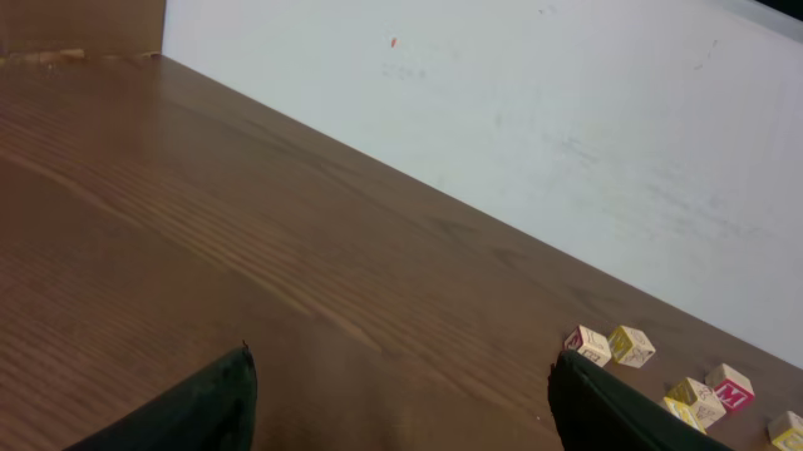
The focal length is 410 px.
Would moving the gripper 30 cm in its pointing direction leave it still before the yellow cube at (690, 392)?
No
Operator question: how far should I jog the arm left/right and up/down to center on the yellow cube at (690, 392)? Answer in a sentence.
It needs 27.5 cm right and 24.2 cm down.
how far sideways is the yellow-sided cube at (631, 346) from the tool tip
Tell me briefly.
Maybe 23.4 cm right.
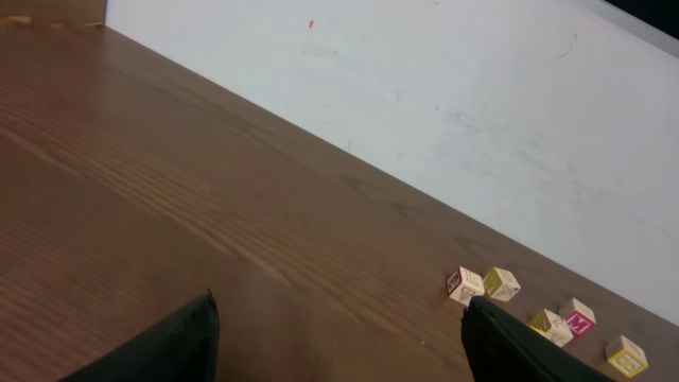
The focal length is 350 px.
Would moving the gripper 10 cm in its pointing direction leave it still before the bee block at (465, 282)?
Yes
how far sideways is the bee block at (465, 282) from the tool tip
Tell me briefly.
Maybe 14.2 cm right.
